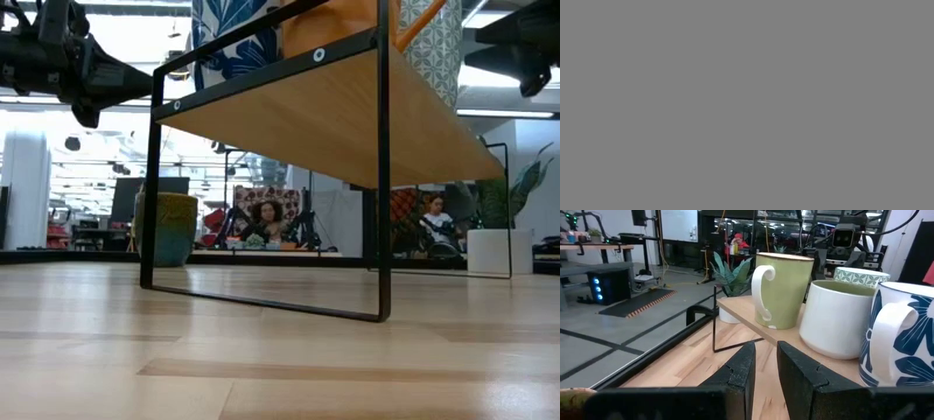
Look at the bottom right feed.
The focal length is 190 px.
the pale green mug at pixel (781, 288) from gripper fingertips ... 0.202 m
